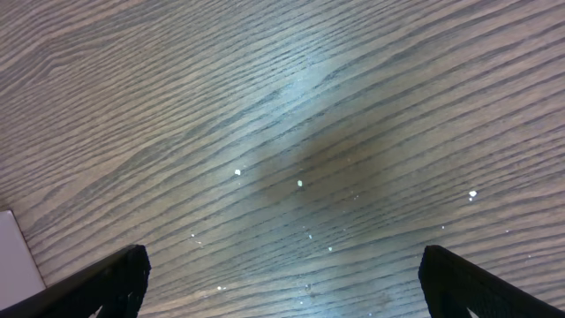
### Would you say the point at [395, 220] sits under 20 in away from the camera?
Yes

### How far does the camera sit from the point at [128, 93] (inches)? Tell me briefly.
The depth is 8.3 in.

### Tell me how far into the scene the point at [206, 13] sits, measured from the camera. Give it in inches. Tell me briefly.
Around 7.7 in.

